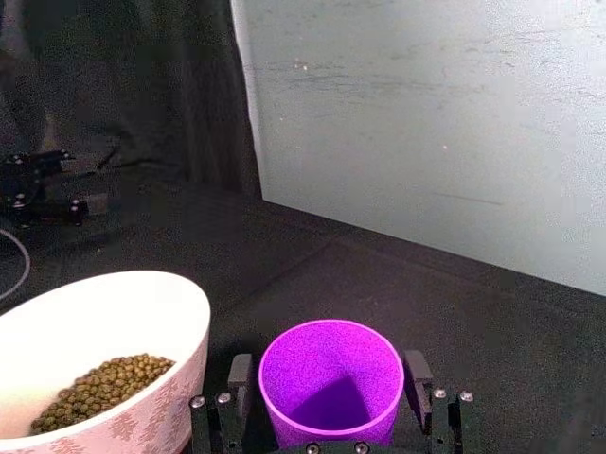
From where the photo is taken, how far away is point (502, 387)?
0.819 ft

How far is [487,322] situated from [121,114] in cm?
80.0

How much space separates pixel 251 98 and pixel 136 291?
0.770 metres

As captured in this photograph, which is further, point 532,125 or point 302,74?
point 302,74

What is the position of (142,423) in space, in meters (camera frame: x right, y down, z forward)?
(-0.073, 0.090, 0.169)

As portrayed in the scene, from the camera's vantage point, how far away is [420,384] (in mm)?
142

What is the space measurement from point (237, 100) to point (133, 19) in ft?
0.872

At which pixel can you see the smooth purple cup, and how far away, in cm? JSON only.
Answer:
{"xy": [330, 378], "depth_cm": 16.6}

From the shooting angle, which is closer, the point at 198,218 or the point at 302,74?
the point at 198,218

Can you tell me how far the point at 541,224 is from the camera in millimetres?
608

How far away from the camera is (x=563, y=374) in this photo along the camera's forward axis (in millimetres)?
255

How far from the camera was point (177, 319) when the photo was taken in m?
0.257

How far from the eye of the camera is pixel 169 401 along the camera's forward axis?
0.584 ft

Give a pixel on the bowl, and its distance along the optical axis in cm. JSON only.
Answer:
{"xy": [56, 321], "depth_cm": 24.2}

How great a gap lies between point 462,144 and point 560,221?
0.197 metres

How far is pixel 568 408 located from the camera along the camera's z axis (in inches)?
9.17

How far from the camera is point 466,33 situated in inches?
22.73

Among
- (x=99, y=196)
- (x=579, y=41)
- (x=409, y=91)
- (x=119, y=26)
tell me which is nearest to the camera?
(x=99, y=196)

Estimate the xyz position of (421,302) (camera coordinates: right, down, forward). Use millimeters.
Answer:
(107, 67, 334)
